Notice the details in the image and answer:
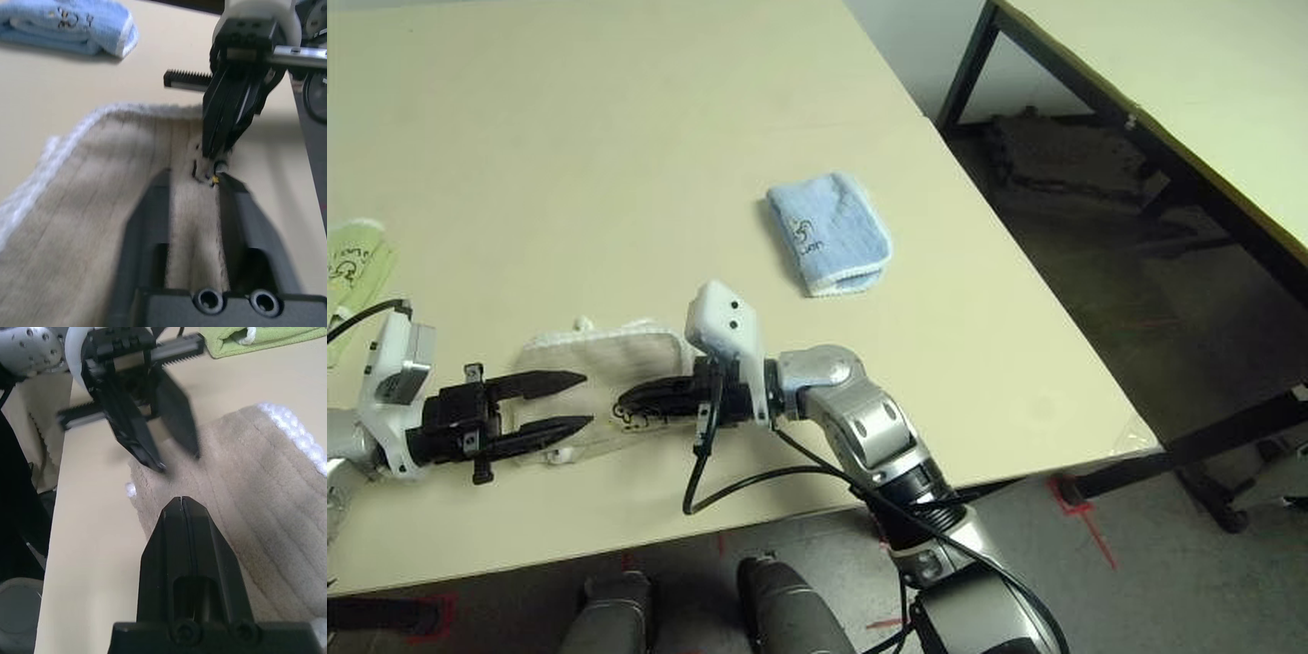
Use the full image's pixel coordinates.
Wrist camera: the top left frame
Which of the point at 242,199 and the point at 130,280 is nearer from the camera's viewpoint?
the point at 130,280

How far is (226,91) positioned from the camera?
0.185 metres

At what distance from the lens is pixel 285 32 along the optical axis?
0.208 metres

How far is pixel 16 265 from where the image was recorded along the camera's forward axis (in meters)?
0.141

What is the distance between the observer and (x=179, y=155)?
0.717ft

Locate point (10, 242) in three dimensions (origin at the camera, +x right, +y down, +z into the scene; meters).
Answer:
(-0.085, 0.044, 0.151)

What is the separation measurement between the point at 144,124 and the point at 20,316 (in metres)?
0.163

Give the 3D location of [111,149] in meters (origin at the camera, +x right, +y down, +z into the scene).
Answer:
(-0.041, -0.011, 0.216)

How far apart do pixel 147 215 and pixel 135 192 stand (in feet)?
0.328

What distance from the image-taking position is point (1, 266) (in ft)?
0.453

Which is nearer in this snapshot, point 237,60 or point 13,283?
point 13,283

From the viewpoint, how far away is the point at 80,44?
13.65 inches

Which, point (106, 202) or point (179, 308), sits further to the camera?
point (106, 202)

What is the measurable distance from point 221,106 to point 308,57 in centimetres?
7.7

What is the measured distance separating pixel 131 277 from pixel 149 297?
0.62 inches

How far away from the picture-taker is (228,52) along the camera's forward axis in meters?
0.197

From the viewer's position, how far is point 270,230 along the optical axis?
0.090 meters
